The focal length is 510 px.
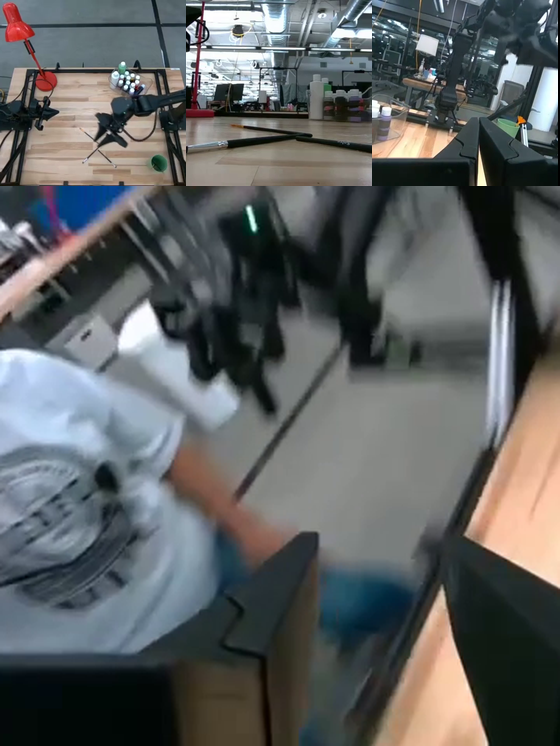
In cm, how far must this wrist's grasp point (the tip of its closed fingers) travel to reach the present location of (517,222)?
48.8

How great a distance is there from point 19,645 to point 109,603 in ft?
0.38

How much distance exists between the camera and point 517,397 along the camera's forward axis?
537 mm

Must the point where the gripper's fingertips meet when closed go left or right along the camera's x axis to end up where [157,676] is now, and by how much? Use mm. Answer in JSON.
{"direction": "left", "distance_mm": 31}

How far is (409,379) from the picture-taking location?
2067mm

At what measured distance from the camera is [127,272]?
10.997ft

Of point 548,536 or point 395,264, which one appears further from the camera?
point 395,264

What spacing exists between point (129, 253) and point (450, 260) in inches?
76.33

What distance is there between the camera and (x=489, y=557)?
8.9 cm

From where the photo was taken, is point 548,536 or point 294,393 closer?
point 548,536

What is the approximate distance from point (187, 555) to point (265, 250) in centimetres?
48.8

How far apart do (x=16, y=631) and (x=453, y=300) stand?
217.0cm

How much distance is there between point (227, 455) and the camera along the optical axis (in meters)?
2.51

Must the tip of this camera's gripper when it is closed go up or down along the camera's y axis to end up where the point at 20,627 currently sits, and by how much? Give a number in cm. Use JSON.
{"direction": "down", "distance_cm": 18.6}

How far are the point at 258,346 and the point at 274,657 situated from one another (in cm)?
55.3

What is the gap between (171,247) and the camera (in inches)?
119.63

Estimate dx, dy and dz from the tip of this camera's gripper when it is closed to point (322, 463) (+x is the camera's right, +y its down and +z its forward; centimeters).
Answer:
(15.6, -2.9, 194.1)

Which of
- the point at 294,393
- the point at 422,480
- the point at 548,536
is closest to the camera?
the point at 548,536

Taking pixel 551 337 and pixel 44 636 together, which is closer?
pixel 551 337

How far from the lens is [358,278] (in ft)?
2.17

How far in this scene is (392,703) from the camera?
1.350 ft

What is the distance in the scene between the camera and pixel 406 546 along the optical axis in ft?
5.07

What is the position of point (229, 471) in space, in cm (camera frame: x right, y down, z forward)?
(-22.8, 2.5, 241.3)

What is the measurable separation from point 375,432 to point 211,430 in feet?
3.59

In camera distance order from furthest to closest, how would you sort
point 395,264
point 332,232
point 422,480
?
1. point 395,264
2. point 422,480
3. point 332,232

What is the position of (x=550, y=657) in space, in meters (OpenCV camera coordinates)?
(0.034, 0.024, 0.060)

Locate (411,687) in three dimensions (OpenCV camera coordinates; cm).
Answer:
(11.2, 18.8, 41.7)
